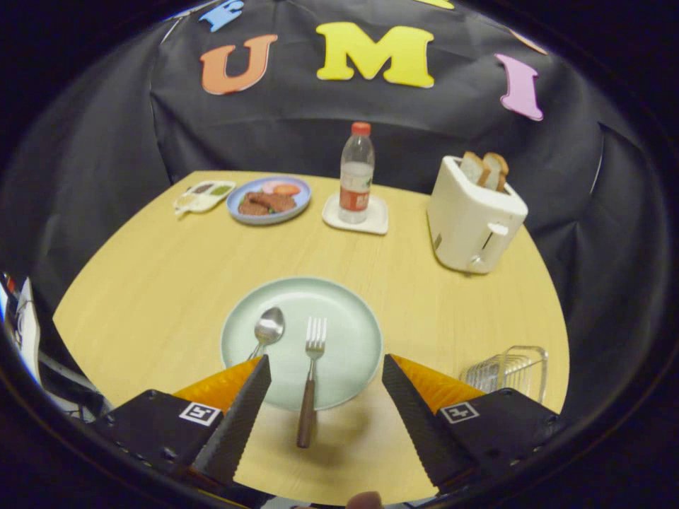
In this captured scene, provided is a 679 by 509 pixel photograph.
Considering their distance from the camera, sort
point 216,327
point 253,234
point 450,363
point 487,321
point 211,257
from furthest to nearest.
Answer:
point 253,234 > point 211,257 > point 487,321 > point 216,327 > point 450,363

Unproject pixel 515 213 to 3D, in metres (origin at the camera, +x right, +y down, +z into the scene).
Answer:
(0.274, -0.074, 0.268)

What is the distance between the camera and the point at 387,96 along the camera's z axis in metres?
0.494

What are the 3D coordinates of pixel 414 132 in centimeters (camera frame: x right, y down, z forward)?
(22.9, -41.8, 56.1)

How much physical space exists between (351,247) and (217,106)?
2.549 feet

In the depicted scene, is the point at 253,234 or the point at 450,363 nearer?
the point at 450,363

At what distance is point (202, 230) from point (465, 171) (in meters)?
0.562

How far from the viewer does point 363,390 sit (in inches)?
8.85

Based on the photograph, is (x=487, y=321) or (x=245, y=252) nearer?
(x=487, y=321)

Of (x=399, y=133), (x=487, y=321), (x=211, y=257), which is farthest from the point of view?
(x=399, y=133)

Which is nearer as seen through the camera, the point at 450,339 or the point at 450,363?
the point at 450,363

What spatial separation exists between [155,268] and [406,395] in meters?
0.472

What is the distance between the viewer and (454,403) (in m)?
0.071

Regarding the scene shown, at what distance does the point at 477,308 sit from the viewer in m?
0.321

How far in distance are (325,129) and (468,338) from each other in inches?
28.30

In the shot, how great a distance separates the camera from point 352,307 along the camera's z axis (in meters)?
0.302

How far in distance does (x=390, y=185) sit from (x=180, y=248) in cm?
64.4

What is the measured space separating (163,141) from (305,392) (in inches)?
45.77

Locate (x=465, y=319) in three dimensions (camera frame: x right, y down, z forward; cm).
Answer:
(20.0, 11.5, 30.5)

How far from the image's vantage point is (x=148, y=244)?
15.25 inches

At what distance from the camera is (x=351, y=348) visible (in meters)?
0.264

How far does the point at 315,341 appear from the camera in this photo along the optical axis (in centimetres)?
27.1

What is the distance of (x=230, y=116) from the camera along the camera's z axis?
0.596 meters
